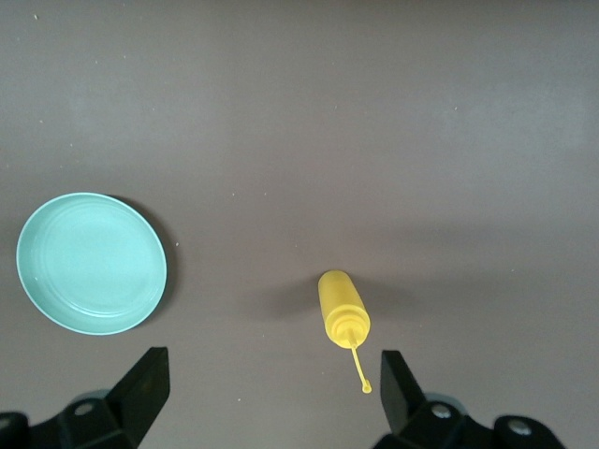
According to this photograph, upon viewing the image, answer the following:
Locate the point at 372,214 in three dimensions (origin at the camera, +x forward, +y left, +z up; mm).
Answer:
(501, -98, 16)

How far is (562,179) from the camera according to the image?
1.634 feet

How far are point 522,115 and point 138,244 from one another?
21.61 inches

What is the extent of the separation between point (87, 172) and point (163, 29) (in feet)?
0.695

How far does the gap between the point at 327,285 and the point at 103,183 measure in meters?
0.330

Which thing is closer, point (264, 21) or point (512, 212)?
point (264, 21)

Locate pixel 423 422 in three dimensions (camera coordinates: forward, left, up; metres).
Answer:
(0.099, -0.033, -0.054)

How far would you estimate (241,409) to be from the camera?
0.553 metres

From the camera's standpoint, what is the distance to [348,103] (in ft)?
1.555

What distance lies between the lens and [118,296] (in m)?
0.511

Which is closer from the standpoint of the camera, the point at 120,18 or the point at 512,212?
the point at 120,18

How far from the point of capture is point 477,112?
0.479 m

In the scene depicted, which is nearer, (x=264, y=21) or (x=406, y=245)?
(x=264, y=21)

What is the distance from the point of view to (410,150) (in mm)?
487

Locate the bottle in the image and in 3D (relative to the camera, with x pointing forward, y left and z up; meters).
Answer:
(343, 309), at (0.387, -0.045, -0.089)

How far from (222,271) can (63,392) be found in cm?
31.2

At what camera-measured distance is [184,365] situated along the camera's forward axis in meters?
0.537

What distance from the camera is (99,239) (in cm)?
49.5
